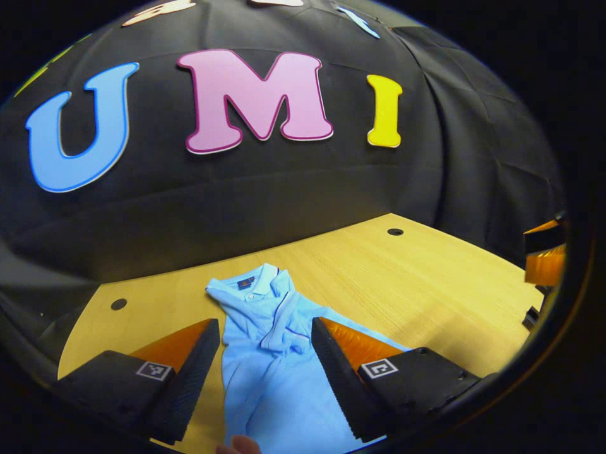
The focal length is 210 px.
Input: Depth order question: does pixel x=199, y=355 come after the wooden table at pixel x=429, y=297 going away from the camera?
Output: No.
